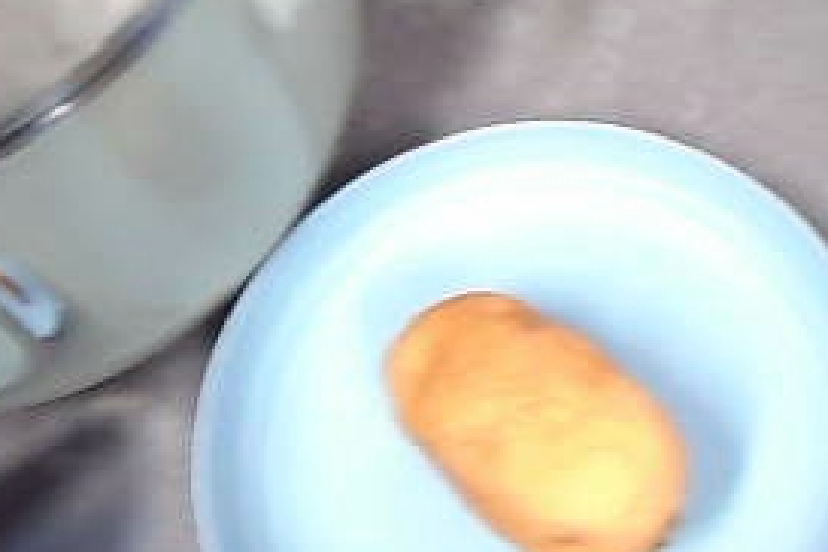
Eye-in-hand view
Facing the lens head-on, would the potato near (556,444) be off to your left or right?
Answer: left
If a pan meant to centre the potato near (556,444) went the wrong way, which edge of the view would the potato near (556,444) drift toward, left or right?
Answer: right
